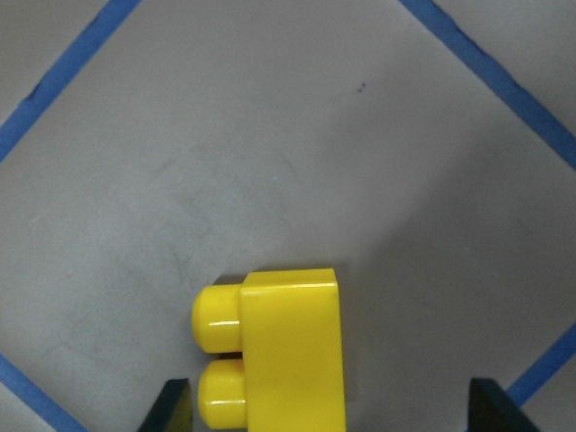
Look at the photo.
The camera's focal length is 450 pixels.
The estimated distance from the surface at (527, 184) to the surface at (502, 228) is 2 centimetres.
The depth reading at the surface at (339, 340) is 17 centimetres.
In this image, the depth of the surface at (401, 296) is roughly 20 centimetres.
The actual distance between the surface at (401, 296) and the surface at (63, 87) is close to 17 centimetres.
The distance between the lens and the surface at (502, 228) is 19 centimetres.
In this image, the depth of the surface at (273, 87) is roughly 19 centimetres.
